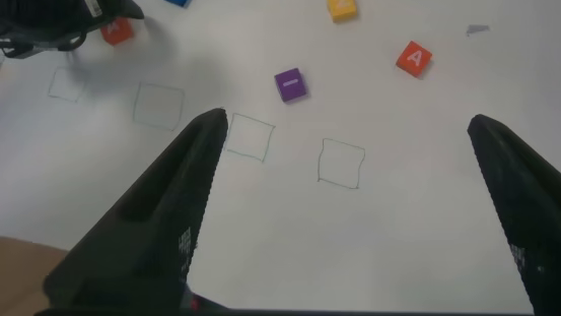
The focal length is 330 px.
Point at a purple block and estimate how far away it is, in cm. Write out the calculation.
Location: (289, 81)
Endpoints: (286, 72), (295, 98)
Apparent size = √((295 − 286)² + (98 − 72)²) = 28 px
Physical size ≈ 3.2 cm
Depth = focal length × physical size / apparent size = 330 × 3.2 / 28 = 37.7 cm
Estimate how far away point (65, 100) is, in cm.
39.7
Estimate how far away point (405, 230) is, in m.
0.366
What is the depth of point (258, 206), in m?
0.372
